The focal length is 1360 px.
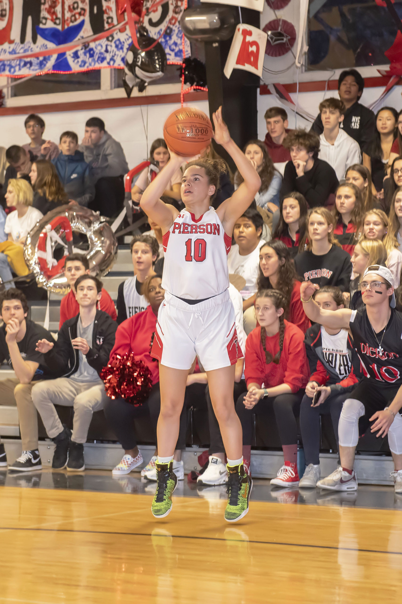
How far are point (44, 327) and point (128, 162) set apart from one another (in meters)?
4.69

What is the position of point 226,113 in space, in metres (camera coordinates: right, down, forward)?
(0.27, -1.99, 14.42)

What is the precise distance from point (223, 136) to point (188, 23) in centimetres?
632

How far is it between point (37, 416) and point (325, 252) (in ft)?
8.06

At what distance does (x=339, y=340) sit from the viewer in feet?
29.2

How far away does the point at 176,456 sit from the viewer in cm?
903

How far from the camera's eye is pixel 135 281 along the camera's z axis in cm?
1111

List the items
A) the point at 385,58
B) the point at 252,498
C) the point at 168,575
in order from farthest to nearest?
1. the point at 385,58
2. the point at 252,498
3. the point at 168,575

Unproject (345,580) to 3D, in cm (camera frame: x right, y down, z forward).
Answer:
(51, 97, 477)

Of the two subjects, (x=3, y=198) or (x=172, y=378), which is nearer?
(x=172, y=378)

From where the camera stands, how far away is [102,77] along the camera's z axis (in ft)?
58.6

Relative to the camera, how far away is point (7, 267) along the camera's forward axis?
13867 millimetres

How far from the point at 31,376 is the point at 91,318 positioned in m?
0.66

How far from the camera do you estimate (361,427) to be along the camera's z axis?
8180mm

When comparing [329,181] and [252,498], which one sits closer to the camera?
[252,498]

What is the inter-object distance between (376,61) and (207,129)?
8.65m

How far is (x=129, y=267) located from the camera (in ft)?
48.2

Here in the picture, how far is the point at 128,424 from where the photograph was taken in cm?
933

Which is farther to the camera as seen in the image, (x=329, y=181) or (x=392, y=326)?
(x=329, y=181)

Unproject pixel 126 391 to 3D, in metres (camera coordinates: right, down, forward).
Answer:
(-0.50, 0.60, 9.12)

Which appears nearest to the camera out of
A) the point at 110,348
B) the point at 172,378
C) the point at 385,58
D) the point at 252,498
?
the point at 172,378

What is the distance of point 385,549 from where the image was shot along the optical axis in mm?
5520

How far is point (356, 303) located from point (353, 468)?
118cm
